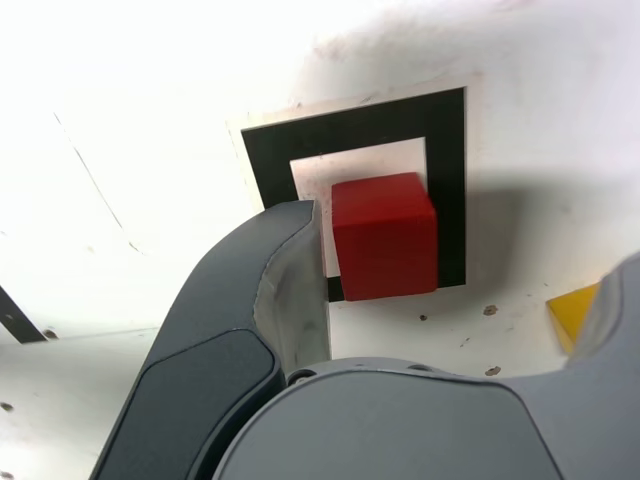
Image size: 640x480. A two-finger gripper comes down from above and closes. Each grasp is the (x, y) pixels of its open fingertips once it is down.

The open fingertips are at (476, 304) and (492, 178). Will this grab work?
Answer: No

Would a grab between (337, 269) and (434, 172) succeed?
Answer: Yes

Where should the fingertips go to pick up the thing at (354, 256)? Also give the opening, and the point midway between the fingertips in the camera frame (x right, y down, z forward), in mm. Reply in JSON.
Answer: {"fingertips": [[314, 232], [448, 214]], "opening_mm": 63, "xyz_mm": [30, -8, 186]}

